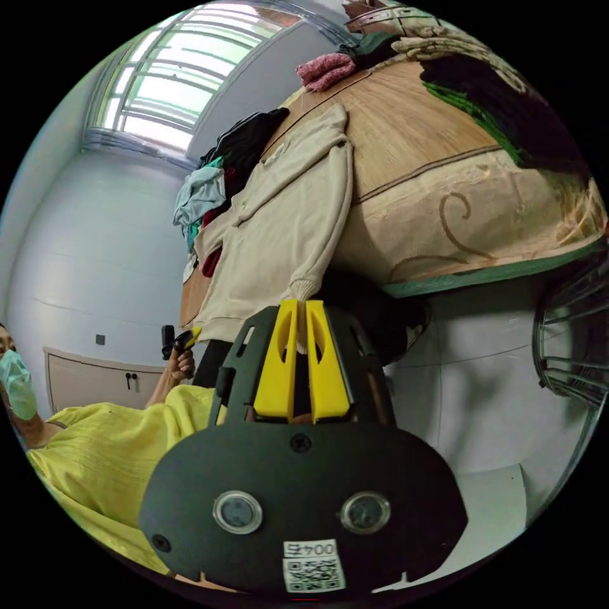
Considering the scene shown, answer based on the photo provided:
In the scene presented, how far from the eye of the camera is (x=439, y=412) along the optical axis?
57.1 cm

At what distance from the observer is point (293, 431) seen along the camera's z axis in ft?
0.165

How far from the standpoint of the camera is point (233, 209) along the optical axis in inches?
31.45

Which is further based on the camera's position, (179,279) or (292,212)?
(179,279)

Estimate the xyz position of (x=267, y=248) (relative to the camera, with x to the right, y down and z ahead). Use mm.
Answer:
(-104, -176, 490)

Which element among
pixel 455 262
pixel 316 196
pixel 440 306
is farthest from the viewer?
pixel 440 306

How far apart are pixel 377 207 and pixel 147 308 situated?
2.658 metres

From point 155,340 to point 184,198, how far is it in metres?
1.836

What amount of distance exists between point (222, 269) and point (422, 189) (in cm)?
76.2

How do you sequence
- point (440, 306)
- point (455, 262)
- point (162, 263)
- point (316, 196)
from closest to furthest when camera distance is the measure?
point (455, 262), point (316, 196), point (440, 306), point (162, 263)

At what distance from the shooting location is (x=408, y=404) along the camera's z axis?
689mm

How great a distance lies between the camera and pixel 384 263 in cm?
33.2

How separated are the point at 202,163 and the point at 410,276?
149.7cm

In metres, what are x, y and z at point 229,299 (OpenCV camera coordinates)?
(-0.274, -0.034, 0.624)

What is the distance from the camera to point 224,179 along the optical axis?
856 mm

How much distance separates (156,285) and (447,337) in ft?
9.835

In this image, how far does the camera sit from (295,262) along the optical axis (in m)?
0.392

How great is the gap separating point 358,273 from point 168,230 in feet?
9.820

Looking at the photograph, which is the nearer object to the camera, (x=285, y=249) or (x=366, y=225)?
(x=366, y=225)

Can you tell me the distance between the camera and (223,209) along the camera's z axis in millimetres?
950

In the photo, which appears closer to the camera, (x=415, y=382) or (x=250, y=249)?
(x=250, y=249)

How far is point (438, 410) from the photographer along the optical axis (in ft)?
1.903

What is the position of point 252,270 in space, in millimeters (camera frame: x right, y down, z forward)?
(-156, -119, 528)
